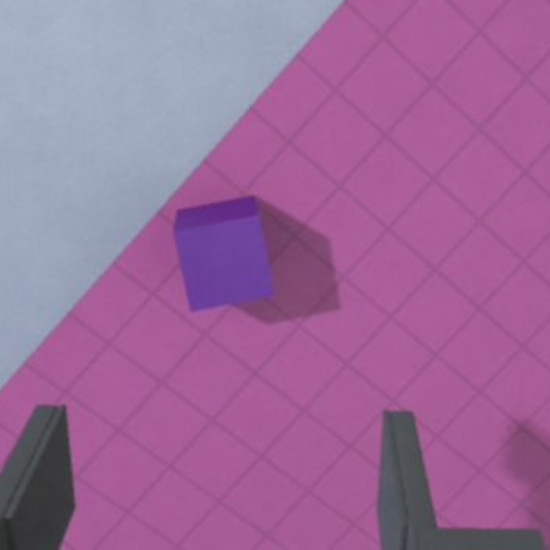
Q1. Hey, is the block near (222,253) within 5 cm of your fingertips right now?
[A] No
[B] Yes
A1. A

